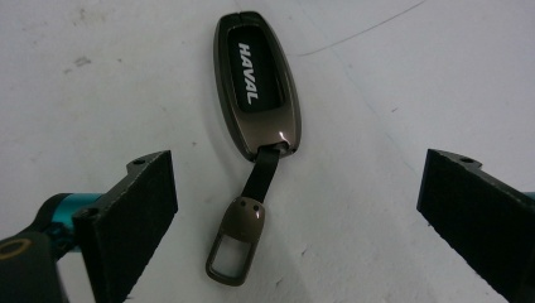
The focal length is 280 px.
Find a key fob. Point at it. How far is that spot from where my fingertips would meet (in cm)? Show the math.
Where the fingertips would meet: pixel (288, 167), depth ≈ 11.2 cm
Key fob: pixel (252, 75), depth ≈ 14.7 cm
Ahead = object depth - fingertip depth = 14.7 - 11.2 = 3.5 cm
Right of the fingertips ≈ -1.6 cm
Down from the fingertips ≈ -4.7 cm
Straight-line distance = sqrt(ahead^2 + right^2 + down^2) = sqrt(3.5^2 + (-1.6)^2 + (-4.7)^2) = 6.1 cm
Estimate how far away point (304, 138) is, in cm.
15.7
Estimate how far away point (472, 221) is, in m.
0.076
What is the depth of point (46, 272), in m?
0.048
